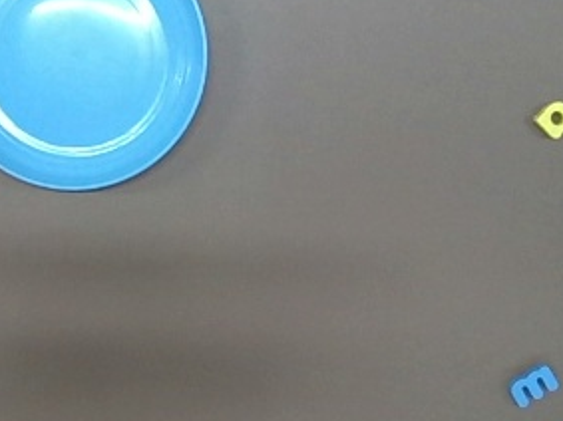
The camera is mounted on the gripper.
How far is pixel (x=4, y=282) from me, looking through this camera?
It's about 58 cm away.
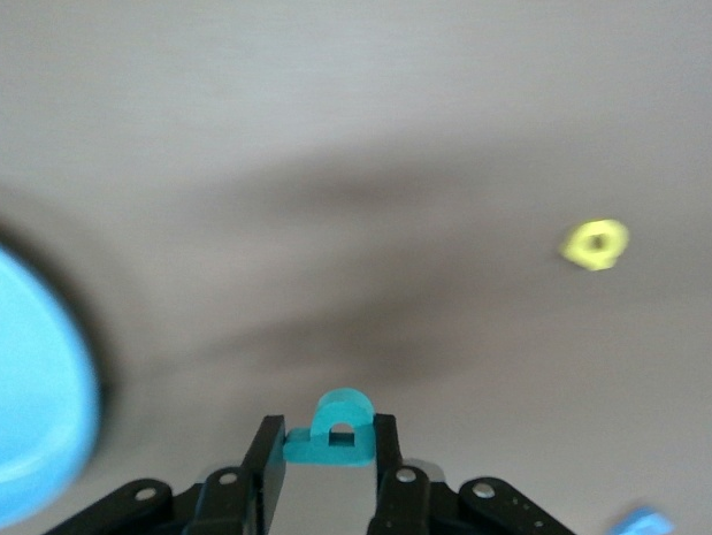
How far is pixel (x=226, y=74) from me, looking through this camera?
It's about 21 cm away.
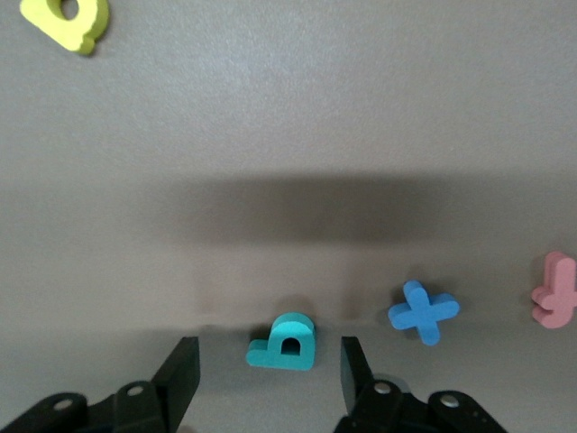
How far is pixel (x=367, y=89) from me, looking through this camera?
It's about 14 cm away.
